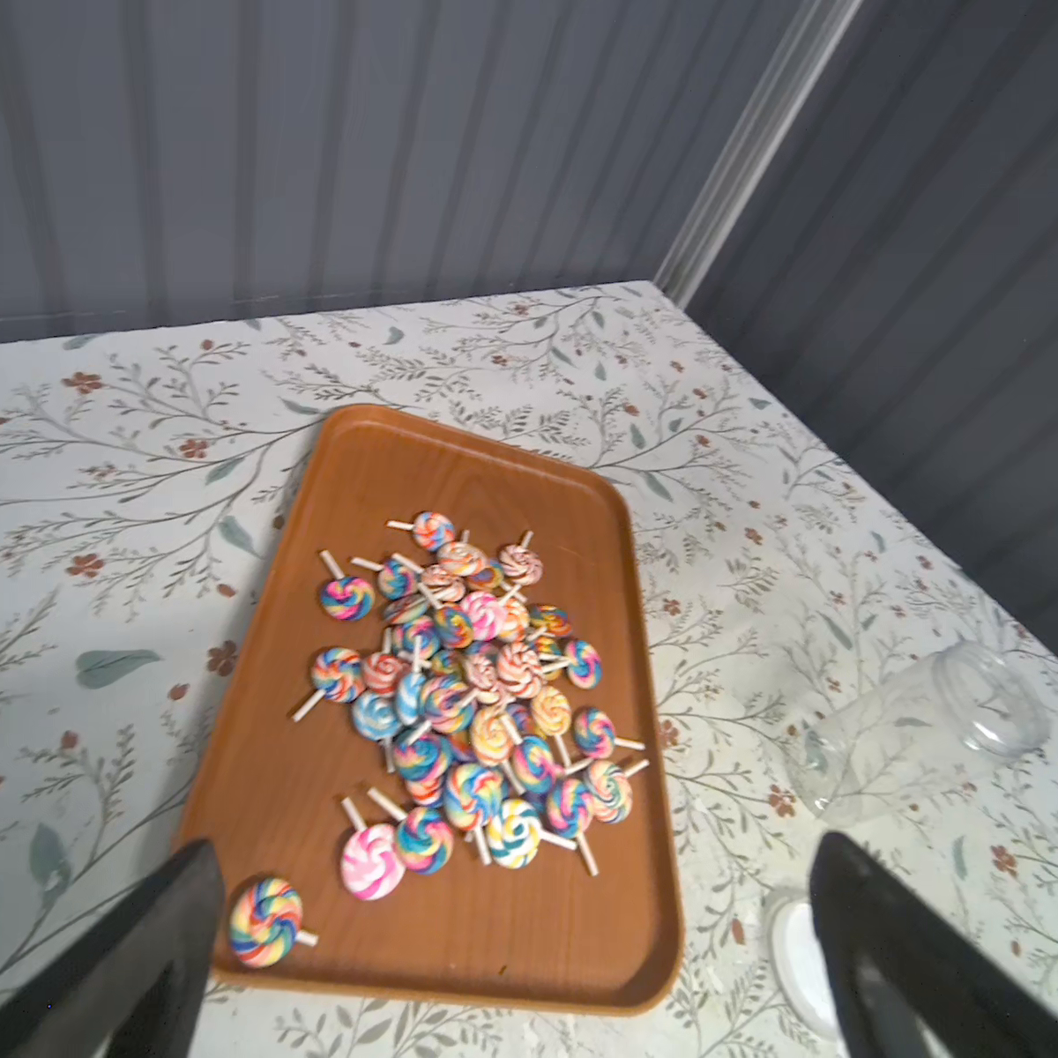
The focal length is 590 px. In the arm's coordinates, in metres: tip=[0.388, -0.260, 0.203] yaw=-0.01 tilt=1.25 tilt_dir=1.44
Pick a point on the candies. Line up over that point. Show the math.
Candies: at (469, 698)
Where the gripper would land: (355, 1016)
Error right in the picture ≈ 0.032 m
Error up in the picture ≈ 0.114 m
Picture right, in the arm's axes = (cos(yaw), sin(yaw)) = (cos(-0.01), sin(-0.01)) = (1.000, -0.010)
Picture up, in the arm's axes = (-sin(yaw), cos(yaw)) = (0.010, 1.000)
Move = error right · picture right + error up · picture up = 0.032 · (1.000, -0.010) + 0.114 · (0.010, 1.000) = (0.033, 0.114) m
Goal = tip + move = (0.388, -0.260) + (0.033, 0.114) = (0.421, -0.146) m
Length of the move = √(0.033² + 0.114²) = 0.119 m
Already lined up (within 0.02 m)? 0.119 ≥ 0.02, so no
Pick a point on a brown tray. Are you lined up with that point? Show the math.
Brown tray: at (416, 460)
Where the gripper would land: (355, 1016)
Error right in the picture ≈ -0.009 m (measured in the arm's xy plane; from this camera angle, the point appears right of the landing spot)
Error up in the picture ≈ 0.279 m
Picture right, in the arm's axes = (cos(yaw), sin(yaw)) = (cos(-0.01), sin(-0.01)) = (1.000, -0.010)
Picture up, in the arm's axes = (-sin(yaw), cos(yaw)) = (0.010, 1.000)
Move = error right · picture right + error up · picture up = -0.009 · (1.000, -0.010) + 0.279 · (0.010, 1.000) = (-0.006, 0.279) m
Goal = tip + move = (0.388, -0.260) + (-0.006, 0.279) = (0.382, 0.019) m
Length of the move = √((-0.006)² + 0.279²) = 0.279 m
Lined up (within 0.02 m)? 0.279 ≥ 0.02, so no
